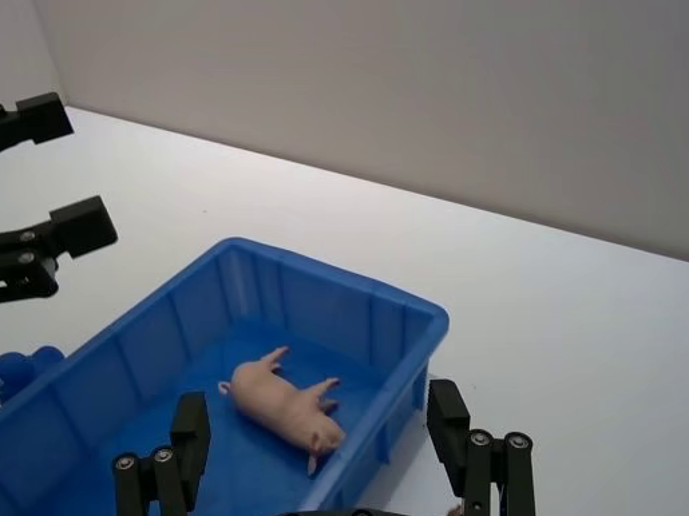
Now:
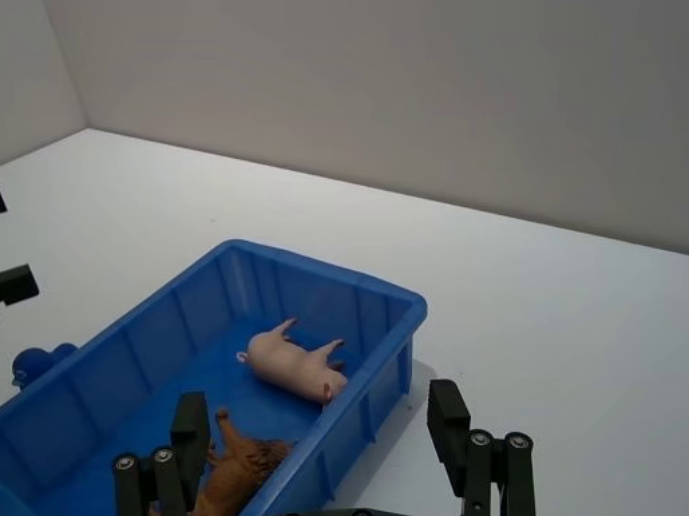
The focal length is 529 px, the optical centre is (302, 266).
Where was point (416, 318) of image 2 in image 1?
[438, 334]
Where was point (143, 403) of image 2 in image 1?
[134, 414]
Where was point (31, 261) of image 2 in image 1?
hidden
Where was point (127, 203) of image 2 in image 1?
[115, 191]
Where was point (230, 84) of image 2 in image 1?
[228, 68]
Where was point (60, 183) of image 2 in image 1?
[43, 166]
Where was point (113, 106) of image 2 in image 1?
[100, 85]
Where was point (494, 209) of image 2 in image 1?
[505, 211]
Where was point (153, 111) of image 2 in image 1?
[143, 93]
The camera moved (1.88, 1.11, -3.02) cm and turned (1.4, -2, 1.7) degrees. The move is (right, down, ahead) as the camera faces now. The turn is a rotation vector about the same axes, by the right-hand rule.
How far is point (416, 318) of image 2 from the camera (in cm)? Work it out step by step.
Same point in image 1: (438, 334)
Lens distortion: small
Without the rotation = (438, 334) rotated by (-1.4, 2, -1.7) degrees = (461, 344)
Disparity in x = 461 - 416 = 45 px
Pixels from centre = 461 - 302 = 159 px
Depth = (focal length * move right - pixels from centre * move ahead) / disparity = (529 * 1.88 - 159 * (-3.02)) / 45 = (994.52 - (-480.18)) / 45 = 1474.7 / 45 = 32.8 cm
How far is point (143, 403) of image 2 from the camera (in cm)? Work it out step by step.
Same point in image 1: (134, 414)
Lens distortion: small
Without the rotation = (134, 414) rotated by (-1.4, 2, -1.7) degrees = (158, 431)
Disparity in y = 431 - 403 = 28 px
Pixels from centre = 431 - 266 = 165 px
Depth = (focal length * move down - pixels from centre * move ahead) / disparity = (529 * 1.11 - 165 * (-3.02)) / 28 = (587.19 - (-498.3)) / 28 = 1085.49 / 28 = 38.8 cm
